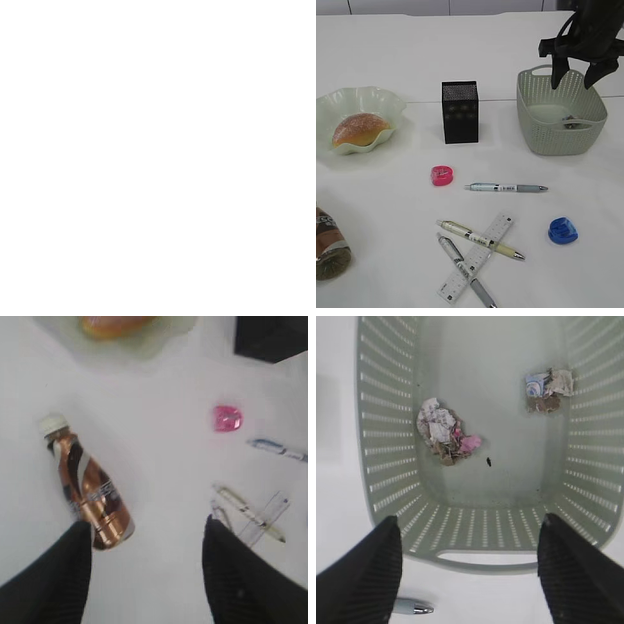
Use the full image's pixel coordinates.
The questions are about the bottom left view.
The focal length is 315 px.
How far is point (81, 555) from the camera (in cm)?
10.0
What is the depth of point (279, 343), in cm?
40.6
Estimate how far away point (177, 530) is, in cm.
43.1
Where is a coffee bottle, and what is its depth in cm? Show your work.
Position in the image: (87, 492)
Opposite edges: (46, 418), (120, 543)
Size in pixels = √((120 - 46)² + (543 - 418)²) = 145 px
Real size ≈ 16.3 cm
Depth = focal length × real size / size in pixels = 315 × 16.3 / 145 = 35.4 cm
